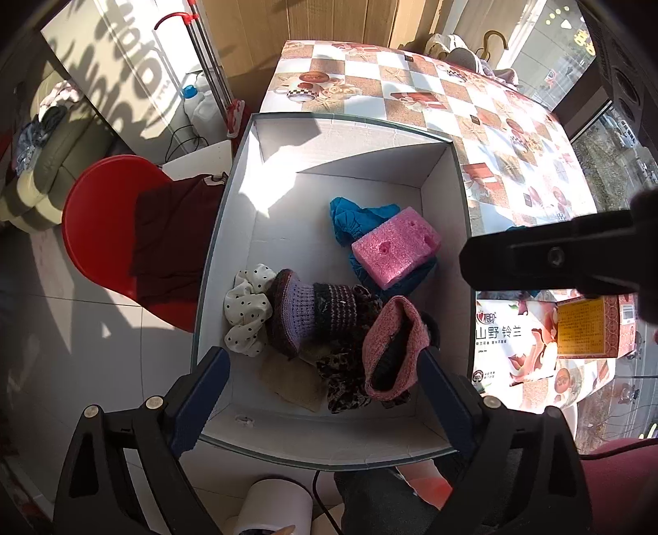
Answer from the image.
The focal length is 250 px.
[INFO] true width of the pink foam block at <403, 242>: 4.9 cm
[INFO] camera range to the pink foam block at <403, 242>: 20.9 cm
